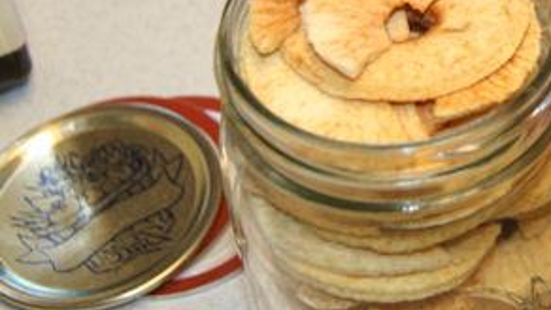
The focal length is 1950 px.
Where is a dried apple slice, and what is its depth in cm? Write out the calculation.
Position in the image: (438, 48)
Edges: (329, 93), (533, 6)
Size in pixels = sqrt((533 - 329)^2 + (93 - 6)^2) = 222 px
Real size ≈ 5.6 cm
Distance from the camera = focal length * real size / size in pixels = 1950 * 5.6 / 222 = 49.2 cm
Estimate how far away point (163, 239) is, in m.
0.611
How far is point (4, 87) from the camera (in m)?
0.657
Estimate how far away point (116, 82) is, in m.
0.667
